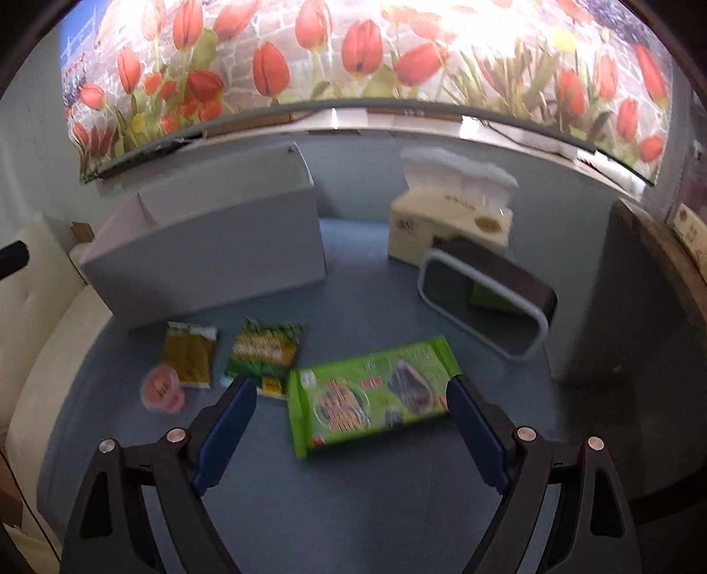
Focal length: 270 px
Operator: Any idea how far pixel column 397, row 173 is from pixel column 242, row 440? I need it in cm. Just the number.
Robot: 44.2
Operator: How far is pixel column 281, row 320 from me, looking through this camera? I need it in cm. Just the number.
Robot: 28.0
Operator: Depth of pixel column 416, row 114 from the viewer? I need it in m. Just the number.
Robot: 0.475
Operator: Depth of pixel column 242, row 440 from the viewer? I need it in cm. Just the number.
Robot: 19.2
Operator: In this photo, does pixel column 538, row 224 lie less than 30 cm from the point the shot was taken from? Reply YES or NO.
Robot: NO
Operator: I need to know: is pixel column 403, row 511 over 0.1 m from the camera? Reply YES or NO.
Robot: YES
